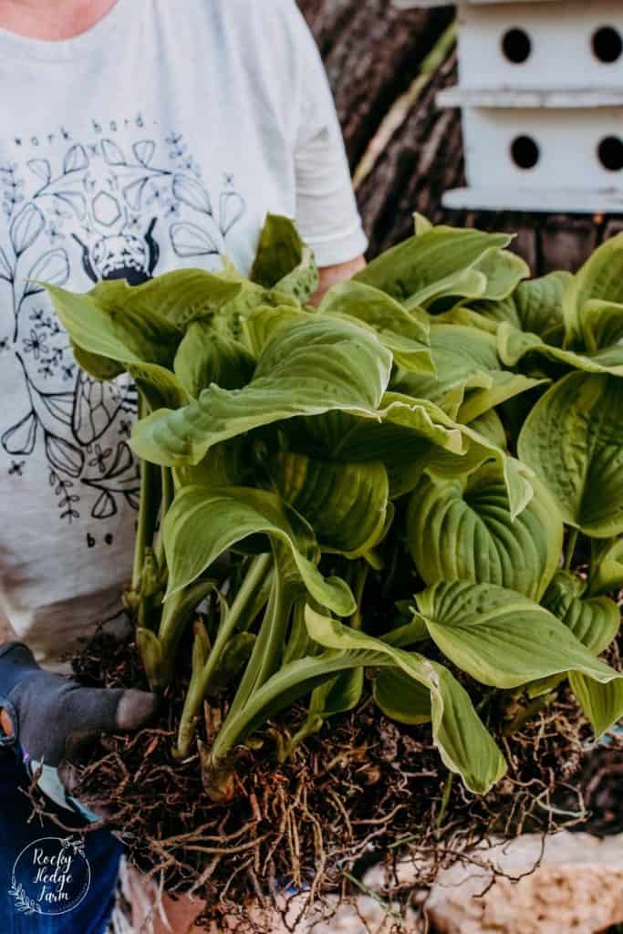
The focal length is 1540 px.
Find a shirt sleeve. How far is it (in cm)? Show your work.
Location: (322, 164)
Edge pixels: (293, 4), (336, 264)
Apparent span = sqrt((336 - 293)^2 + (264 - 4)^2) = 264 px
Physical span: about 22.0 cm
Depth = focal length * physical span / apparent span = 1540 * 22.0 / 264 = 128.3 cm
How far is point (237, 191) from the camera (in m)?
1.17
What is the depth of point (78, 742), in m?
0.92
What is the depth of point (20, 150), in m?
1.08
